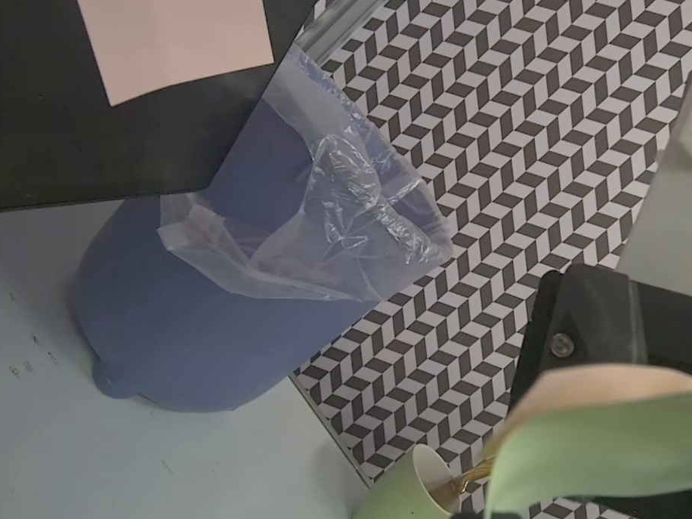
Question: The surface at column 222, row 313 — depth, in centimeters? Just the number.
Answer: 42.3

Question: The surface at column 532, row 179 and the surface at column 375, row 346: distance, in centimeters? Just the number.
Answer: 31.3

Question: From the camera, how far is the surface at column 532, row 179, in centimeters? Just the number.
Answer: 64.0

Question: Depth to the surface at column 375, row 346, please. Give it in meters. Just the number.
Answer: 0.740

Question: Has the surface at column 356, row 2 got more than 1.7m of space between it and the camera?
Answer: No

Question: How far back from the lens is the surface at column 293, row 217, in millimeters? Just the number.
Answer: 358

